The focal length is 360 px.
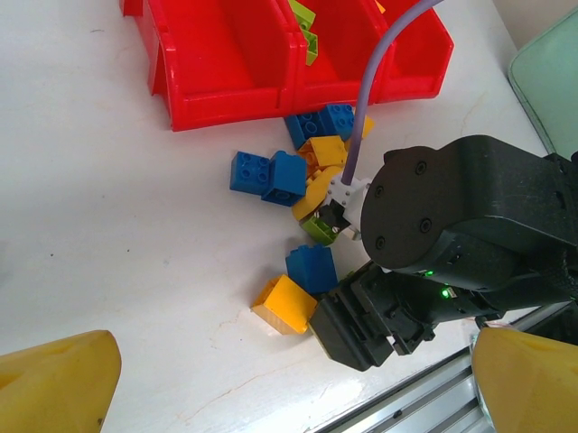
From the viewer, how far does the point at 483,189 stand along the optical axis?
0.411 feet

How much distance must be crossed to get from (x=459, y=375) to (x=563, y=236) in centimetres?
30.6

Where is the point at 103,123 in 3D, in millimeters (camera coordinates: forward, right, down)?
(299, -158, -79)

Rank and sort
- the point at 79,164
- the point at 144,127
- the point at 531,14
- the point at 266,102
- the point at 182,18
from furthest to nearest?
the point at 531,14 → the point at 182,18 → the point at 266,102 → the point at 144,127 → the point at 79,164

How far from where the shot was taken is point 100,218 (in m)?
0.28

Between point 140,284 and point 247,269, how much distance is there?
89 millimetres

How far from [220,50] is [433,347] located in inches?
15.33

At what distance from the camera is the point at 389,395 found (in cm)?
34.0

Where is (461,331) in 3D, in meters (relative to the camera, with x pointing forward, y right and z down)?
(0.399, 0.194, 0.131)

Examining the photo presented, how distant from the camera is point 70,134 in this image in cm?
28.5

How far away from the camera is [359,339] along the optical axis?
25.5cm

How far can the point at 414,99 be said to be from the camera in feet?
1.52

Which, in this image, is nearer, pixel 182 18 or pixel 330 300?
pixel 330 300

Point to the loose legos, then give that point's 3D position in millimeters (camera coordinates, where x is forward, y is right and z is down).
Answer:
(307, 195), at (329, 17, -19)

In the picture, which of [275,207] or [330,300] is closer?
[330,300]

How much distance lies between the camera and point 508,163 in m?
0.13

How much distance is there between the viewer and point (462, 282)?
0.15 m

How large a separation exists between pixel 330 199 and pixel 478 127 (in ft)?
1.26
